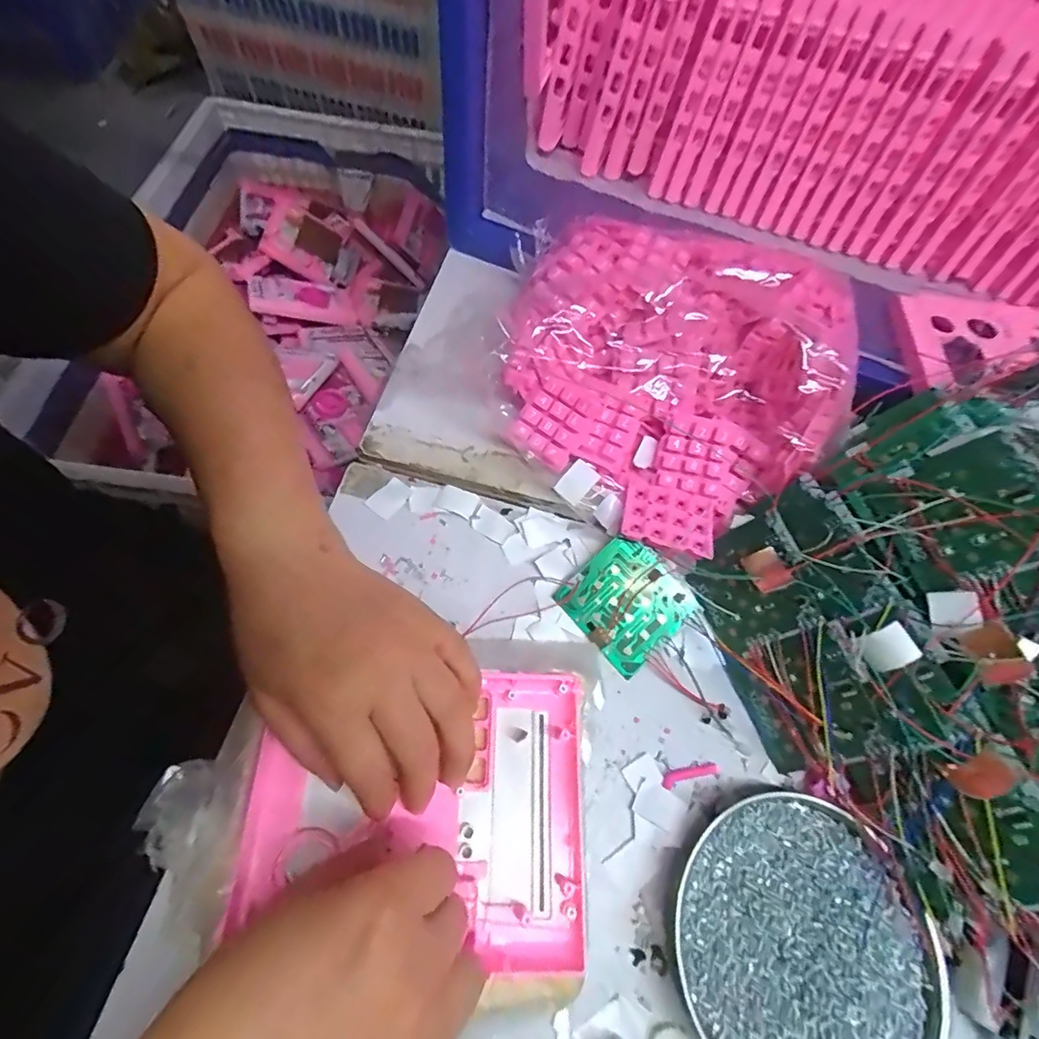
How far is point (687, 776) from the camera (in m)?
0.31
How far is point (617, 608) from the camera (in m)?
0.34
